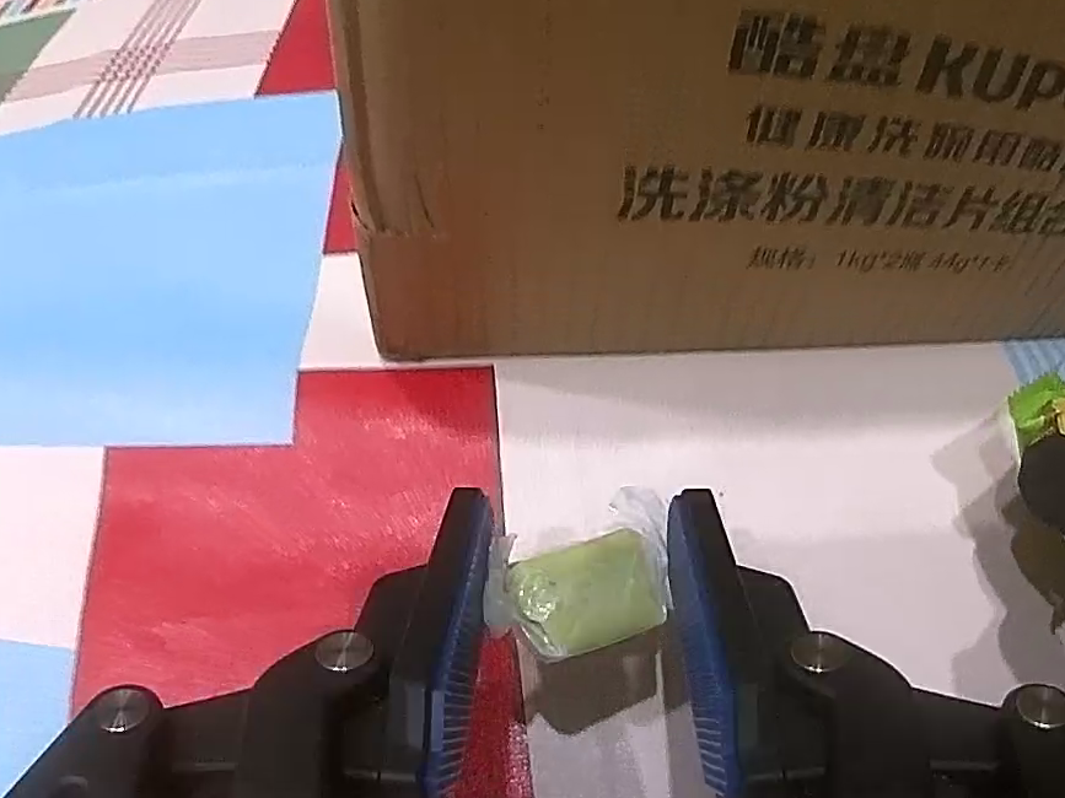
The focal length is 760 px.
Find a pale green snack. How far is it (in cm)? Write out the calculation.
Location: (585, 597)
Endpoints: (517, 618), (653, 574)
Span in the image = sqrt((653 - 517)**2 + (618 - 574)**2) = 143 px
Actual span ~ 2.2 cm
Depth = focal length * actual span / span in the image = 760 * 2.2 / 143 = 11.7 cm
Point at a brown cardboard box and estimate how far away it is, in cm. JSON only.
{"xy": [742, 15], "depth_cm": 11.3}
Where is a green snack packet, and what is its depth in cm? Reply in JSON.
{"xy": [1049, 403], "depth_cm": 13.3}
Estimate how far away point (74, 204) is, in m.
0.21
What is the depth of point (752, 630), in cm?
8.3
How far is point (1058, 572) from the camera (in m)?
0.15
